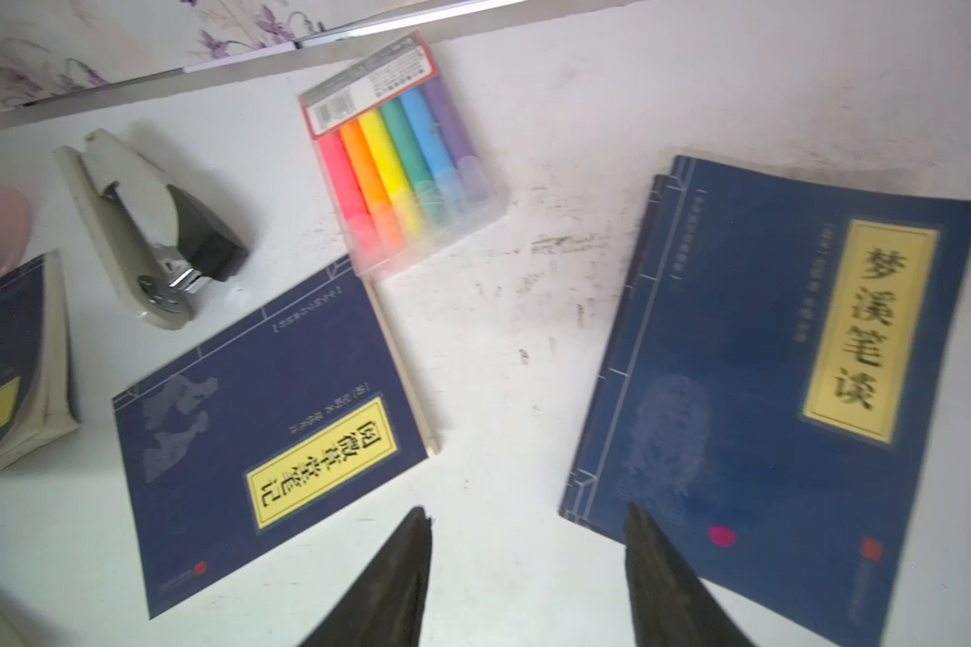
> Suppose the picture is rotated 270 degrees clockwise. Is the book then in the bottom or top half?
top
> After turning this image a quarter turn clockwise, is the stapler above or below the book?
above
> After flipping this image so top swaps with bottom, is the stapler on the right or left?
left
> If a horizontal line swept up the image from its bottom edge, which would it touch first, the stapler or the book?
the book
